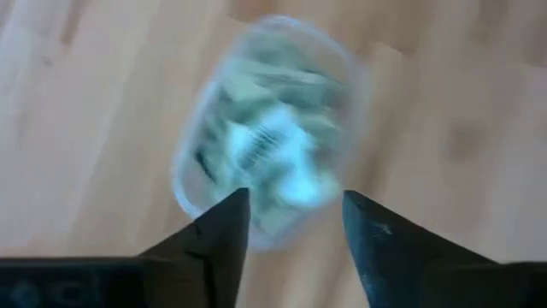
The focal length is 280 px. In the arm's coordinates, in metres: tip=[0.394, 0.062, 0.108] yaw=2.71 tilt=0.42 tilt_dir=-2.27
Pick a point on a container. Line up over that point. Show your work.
Container: at (333, 59)
Spot straight below the gripper: (280, 192)
Error right in the picture ≈ 0.048 m
Error up in the picture ≈ 0.102 m
Picture right, in the arm's axes = (cos(yaw), sin(yaw)) = (cos(2.71), sin(2.71)) = (-0.908, 0.418)
Picture up, in the arm's axes = (-sin(yaw), cos(yaw)) = (-0.418, -0.908)
Move = error right × picture right + error up × picture up = 0.048 × (-0.908, 0.418) + 0.102 × (-0.418, -0.908) = (-0.086, -0.073) m
Goal = tip + move = (0.394, 0.062) + (-0.086, -0.073) = (0.308, -0.011) m
Distance to move = √((-0.086)² + (-0.073)²) = 0.113 m
Lined up to begin with (within 0.02 m)? 0.113 ≥ 0.02, so no
